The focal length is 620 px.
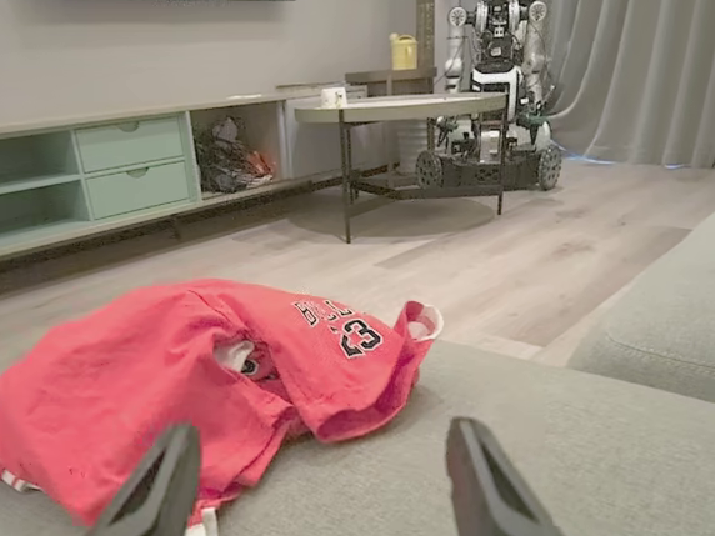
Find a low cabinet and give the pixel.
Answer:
(49, 175)

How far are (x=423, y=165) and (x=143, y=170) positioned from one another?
4.432 ft

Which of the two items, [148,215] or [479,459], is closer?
[479,459]

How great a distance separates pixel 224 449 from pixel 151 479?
0.266 meters

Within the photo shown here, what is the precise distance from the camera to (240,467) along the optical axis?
32.9 centimetres

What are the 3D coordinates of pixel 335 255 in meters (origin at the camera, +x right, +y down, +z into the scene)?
(-0.072, -0.038, 2.143)

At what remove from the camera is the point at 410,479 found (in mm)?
334

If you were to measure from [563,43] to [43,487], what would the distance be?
3.785 m

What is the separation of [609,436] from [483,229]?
2.030 m

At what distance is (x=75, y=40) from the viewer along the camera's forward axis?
7.496ft

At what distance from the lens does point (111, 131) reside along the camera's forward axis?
2.080 meters

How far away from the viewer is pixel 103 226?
2.081m

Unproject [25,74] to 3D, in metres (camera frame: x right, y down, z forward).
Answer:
(-1.161, -0.679, 2.173)

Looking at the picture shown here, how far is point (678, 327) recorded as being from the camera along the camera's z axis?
0.605 metres

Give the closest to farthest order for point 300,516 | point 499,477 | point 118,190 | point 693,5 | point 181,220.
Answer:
point 499,477 → point 300,516 → point 118,190 → point 181,220 → point 693,5

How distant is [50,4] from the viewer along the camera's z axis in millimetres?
2211

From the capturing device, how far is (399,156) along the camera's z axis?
3549 millimetres

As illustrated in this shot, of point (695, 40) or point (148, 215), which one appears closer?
point (148, 215)
